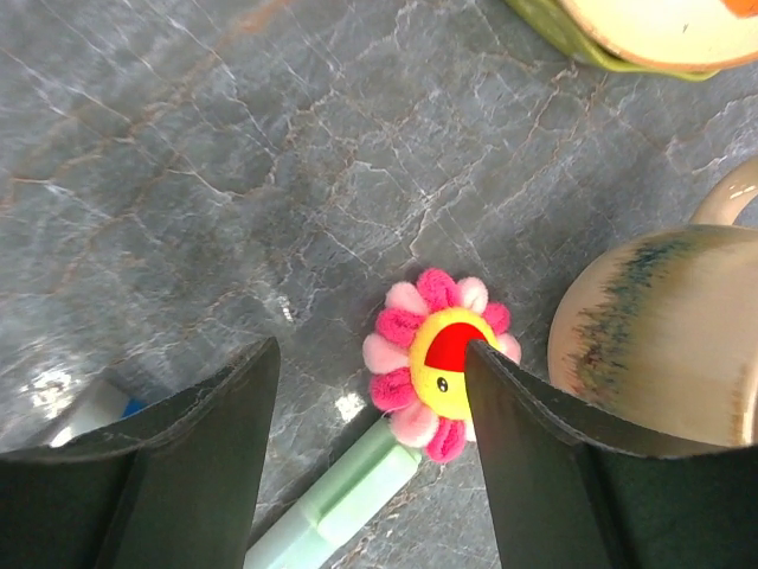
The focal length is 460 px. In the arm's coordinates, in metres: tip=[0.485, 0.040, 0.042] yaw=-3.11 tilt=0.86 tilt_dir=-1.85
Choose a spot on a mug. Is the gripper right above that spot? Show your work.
Mug: pixel (654, 340)
Spot straight below the gripper: (360, 344)
Offset right in the image ≈ 0.076 m
Offset up in the image ≈ 0.005 m
Image right, in the arm's axes = (cos(yaw), sin(yaw)) = (cos(-3.11), sin(-3.11)) = (-1.000, -0.032)
Image up, in the arm's axes = (-sin(yaw), cos(yaw)) = (0.032, -1.000)
Move = offset right · image right + offset up · image up = 0.076 · (-1.000, -0.032) + 0.005 · (0.032, -1.000) = (-0.076, -0.007) m
New position = tip + move = (0.485, 0.040) + (-0.076, -0.007) = (0.409, 0.033) m
Distance to move = √((-0.076)² + (-0.007)²) = 0.076 m
Lined up (within 0.02 m)? 0.076 ≥ 0.02, so no
